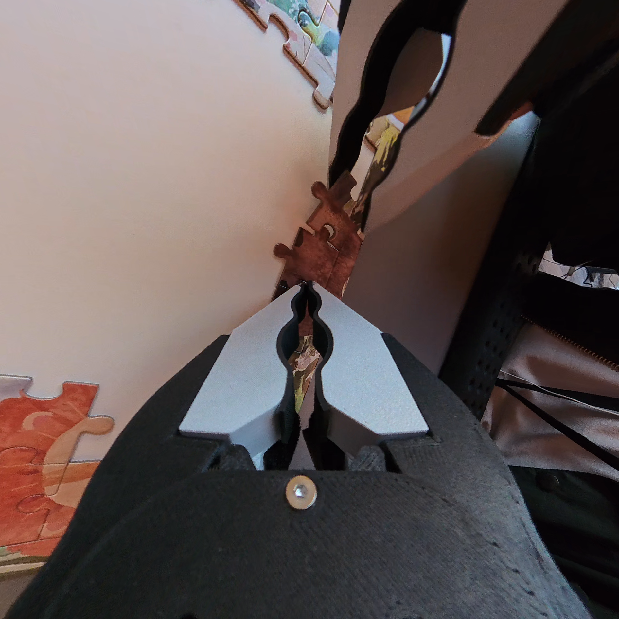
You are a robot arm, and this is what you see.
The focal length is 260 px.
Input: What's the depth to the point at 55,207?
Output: The picture puts the point at 55,207 at a depth of 0.092 metres.
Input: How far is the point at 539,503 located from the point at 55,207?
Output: Measured in 3D, the distance from the point at 539,503 to the point at 55,207 is 0.458 metres.
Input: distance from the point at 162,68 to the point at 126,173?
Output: Measured in 3D, the distance from the point at 162,68 to the point at 126,173 is 0.042 metres.
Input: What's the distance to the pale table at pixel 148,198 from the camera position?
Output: Measured from the camera, the pale table at pixel 148,198 is 0.106 metres away.
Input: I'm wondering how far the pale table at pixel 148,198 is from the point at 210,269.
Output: distance from the point at 210,269 to the pale table at pixel 148,198 is roughly 0.037 metres
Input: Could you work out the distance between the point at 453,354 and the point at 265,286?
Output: The vector from the point at 453,354 to the point at 265,286 has a length of 0.218 metres.
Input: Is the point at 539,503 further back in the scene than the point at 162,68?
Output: Yes
